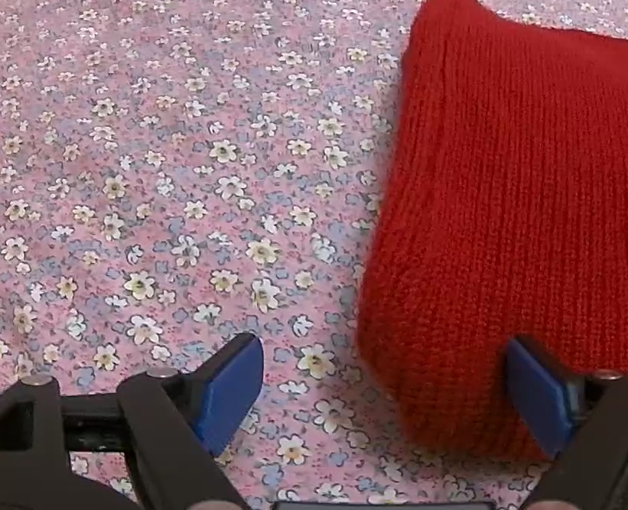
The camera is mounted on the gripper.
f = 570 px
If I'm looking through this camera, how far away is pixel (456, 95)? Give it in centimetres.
20 cm
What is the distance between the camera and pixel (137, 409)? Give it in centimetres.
9 cm
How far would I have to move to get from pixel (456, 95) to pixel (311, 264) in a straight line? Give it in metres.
0.08 m
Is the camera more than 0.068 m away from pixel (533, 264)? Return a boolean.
true
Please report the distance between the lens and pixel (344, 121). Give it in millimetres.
245 mm
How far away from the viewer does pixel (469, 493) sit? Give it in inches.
6 in
